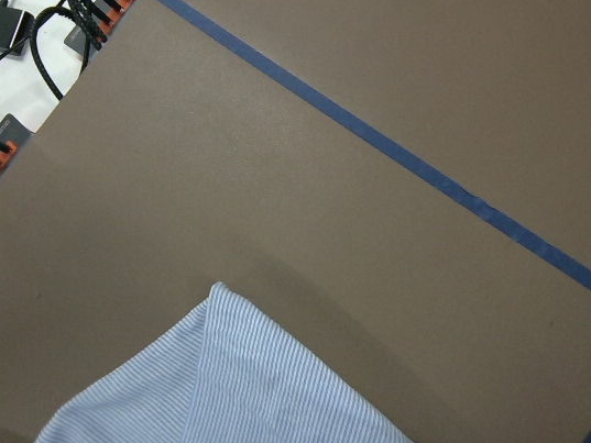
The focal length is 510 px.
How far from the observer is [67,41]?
0.482m

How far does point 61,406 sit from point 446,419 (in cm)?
24.0

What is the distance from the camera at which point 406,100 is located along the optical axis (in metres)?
0.327

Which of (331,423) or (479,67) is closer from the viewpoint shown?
(331,423)

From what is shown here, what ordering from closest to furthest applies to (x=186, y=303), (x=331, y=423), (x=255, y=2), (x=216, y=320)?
(x=331, y=423), (x=216, y=320), (x=186, y=303), (x=255, y=2)

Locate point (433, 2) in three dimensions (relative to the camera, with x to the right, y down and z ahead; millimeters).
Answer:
(91, -146, 336)

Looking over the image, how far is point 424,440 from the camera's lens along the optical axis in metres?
0.287

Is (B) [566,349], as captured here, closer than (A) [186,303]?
Yes

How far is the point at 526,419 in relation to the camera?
0.280 meters

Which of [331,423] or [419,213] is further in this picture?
[419,213]

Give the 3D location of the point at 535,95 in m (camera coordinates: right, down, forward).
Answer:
(0.149, -0.079, 0.313)

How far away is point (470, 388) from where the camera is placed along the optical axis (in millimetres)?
288

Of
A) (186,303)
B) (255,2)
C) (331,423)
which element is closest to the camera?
(331,423)

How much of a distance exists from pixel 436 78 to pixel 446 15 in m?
0.045

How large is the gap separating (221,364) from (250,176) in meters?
0.120

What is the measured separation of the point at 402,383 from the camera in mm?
295

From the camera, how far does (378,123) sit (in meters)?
0.328

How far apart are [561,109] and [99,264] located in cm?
31.2

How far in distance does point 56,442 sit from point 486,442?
0.258m

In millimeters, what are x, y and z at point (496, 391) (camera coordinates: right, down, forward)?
(114, 97, 286)

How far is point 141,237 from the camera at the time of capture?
1.120 feet

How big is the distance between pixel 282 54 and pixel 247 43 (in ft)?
0.089

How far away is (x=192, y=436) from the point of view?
304 mm
